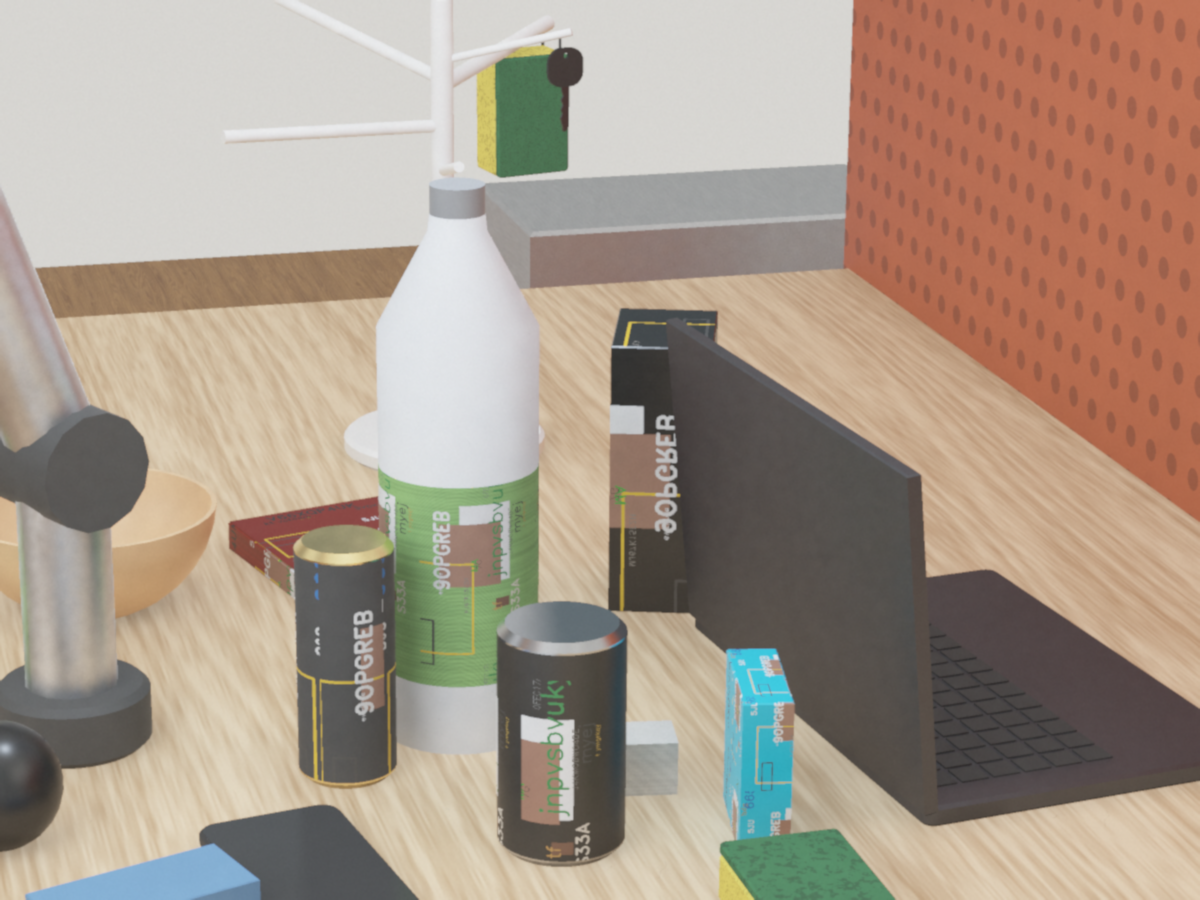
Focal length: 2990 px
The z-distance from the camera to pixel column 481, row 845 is 1.54 metres.
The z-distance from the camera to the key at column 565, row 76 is 2.06 metres.
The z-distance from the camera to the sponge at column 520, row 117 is 2.17 metres.
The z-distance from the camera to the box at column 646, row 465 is 1.82 metres.
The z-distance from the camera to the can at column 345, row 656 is 1.57 metres.
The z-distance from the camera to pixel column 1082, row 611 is 1.86 metres.
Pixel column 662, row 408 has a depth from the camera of 1.81 metres.
